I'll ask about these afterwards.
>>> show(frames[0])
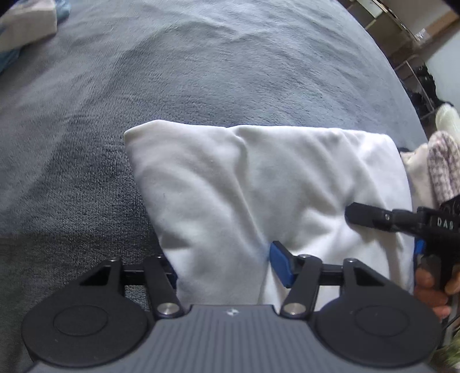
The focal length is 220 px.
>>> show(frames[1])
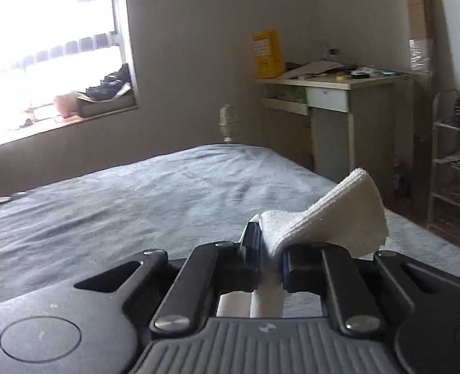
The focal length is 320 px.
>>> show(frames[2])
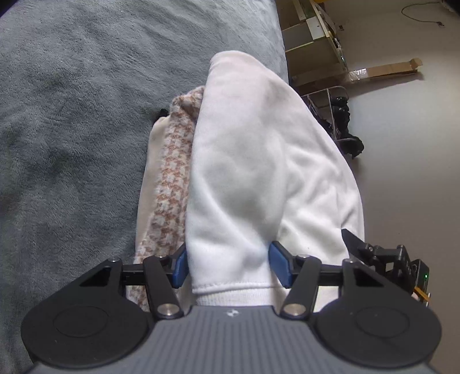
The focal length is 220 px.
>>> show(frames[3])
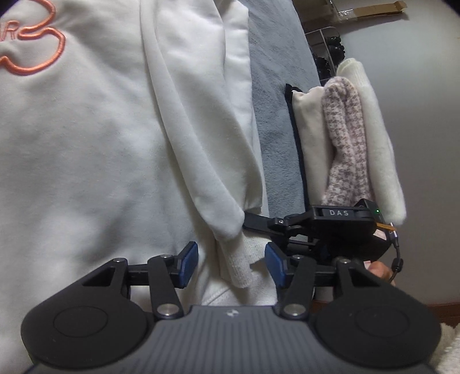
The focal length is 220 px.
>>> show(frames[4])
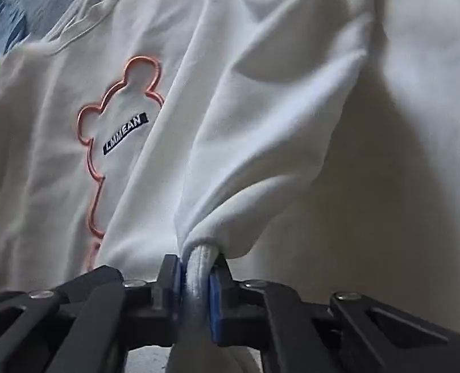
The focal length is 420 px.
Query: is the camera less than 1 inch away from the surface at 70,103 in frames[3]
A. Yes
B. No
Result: B
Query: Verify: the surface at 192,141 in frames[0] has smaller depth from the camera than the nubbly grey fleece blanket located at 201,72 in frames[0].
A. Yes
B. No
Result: A
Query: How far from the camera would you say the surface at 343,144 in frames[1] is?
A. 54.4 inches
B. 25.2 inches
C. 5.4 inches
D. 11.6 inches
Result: A
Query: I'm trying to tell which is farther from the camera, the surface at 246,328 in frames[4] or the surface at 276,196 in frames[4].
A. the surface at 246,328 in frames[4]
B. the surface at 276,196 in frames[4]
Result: B
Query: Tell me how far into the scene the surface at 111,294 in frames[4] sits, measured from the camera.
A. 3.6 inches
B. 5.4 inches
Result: A
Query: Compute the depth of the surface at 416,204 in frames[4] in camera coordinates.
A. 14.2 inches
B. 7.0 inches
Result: B
